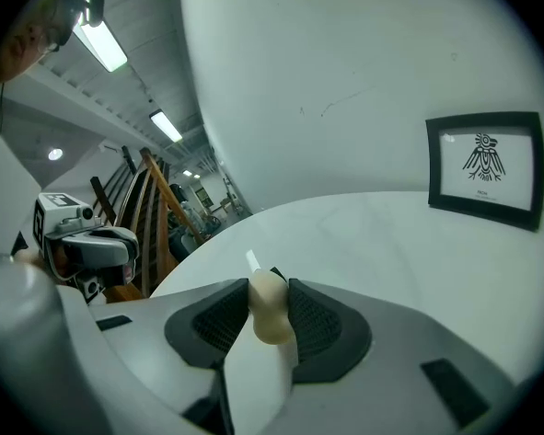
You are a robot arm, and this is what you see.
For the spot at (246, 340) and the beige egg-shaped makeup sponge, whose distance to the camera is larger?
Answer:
My answer is the spot at (246, 340).
